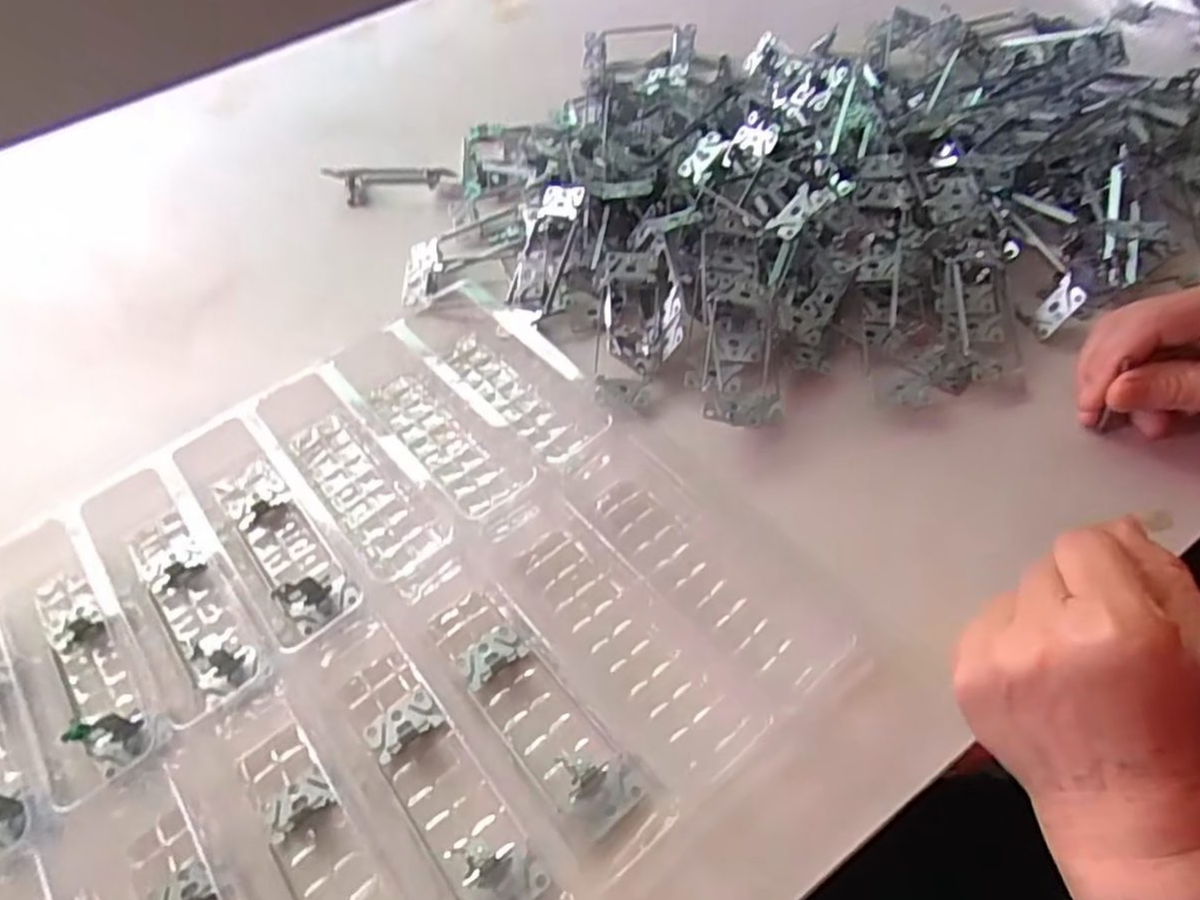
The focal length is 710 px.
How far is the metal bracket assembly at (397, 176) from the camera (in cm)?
58.5
